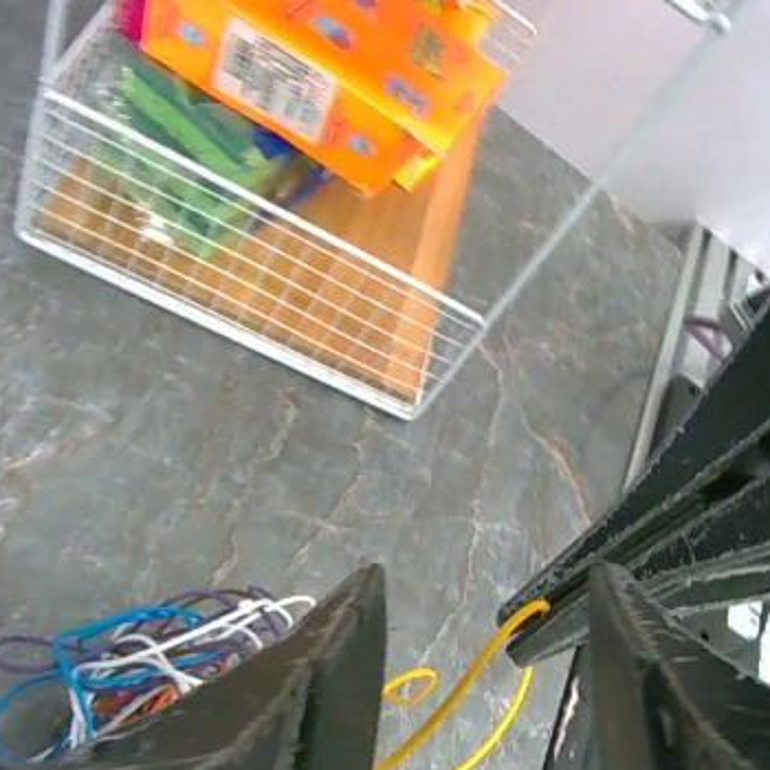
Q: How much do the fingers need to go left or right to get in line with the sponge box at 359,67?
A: Left by 5.5 centimeters
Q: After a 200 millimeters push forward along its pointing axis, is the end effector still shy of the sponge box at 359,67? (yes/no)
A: Yes
